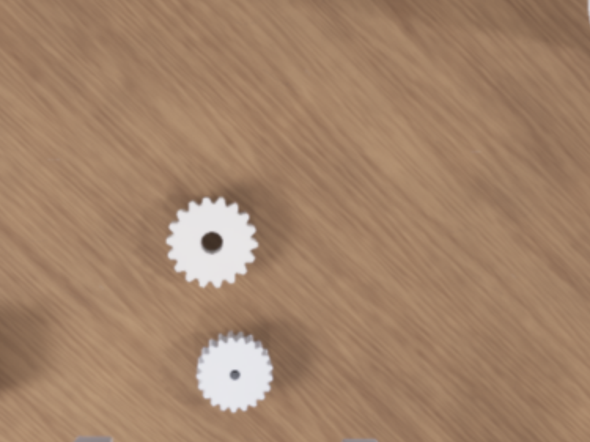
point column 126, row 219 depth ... 45 cm
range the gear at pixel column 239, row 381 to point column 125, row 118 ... 16 cm
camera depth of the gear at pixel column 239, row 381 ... 45 cm
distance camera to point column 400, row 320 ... 47 cm
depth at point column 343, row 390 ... 47 cm
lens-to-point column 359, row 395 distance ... 48 cm
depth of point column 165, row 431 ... 47 cm
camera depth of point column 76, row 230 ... 45 cm
